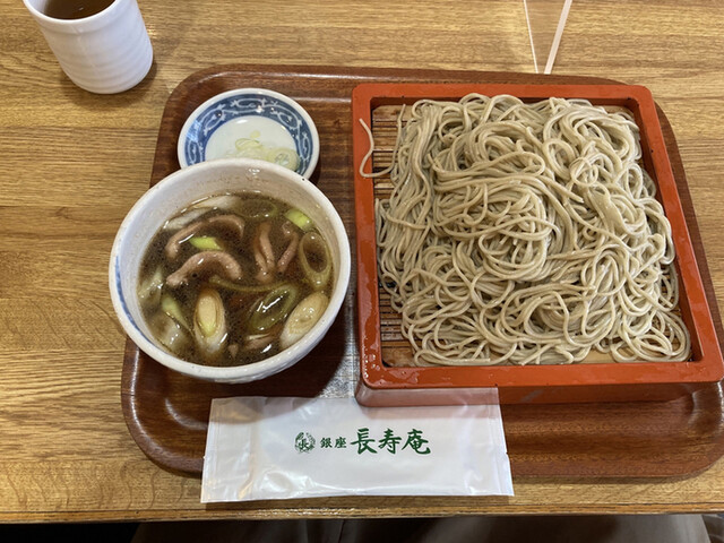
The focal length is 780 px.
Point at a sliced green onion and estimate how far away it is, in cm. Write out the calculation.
Location: (209, 324)
Edges: (208, 287), (210, 359)
Size in the image = √((210 - 208)² + (359 - 287)²) = 72 px
Actual size ≈ 3.5 cm
Depth = focal length × actual size / size in the image = 780 × 3.5 / 72 = 37.9 cm
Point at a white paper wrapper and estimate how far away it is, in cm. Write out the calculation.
Location: (351, 449)
Edges: (206, 449), (507, 454)
Size in the image = √((507 - 206)² + (454 - 449)²) = 301 px
Actual size ≈ 16.0 cm
Depth = focal length × actual size / size in the image = 780 × 16.0 / 301 = 41.5 cm
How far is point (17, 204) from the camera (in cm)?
49.5
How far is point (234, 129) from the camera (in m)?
0.52
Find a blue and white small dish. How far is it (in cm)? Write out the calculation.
Location: (251, 130)
Edges: (183, 127), (318, 135)
Size in the image = √((318 - 183)² + (135 - 127)²) = 135 px
Actual size ≈ 8.8 cm
Depth = focal length × actual size / size in the image = 780 × 8.8 / 135 = 50.8 cm
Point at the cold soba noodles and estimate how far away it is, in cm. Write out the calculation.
Location: (526, 235)
Edges: (370, 154), (689, 339)
Size in the image = √((689 - 370)² + (339 - 154)²) = 369 px
Actual size ≈ 21.7 cm
Depth = focal length × actual size / size in the image = 780 × 21.7 / 369 = 45.9 cm
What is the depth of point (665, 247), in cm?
46.0
